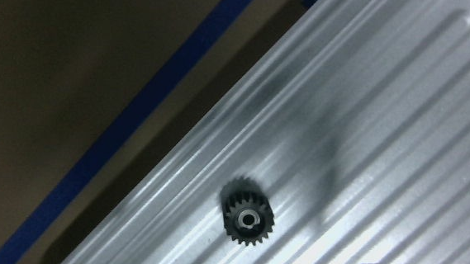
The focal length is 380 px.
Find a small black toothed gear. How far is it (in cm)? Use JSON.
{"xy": [247, 212], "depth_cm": 16.4}
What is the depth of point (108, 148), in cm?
17.2
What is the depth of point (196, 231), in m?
0.175
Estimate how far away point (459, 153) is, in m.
0.169
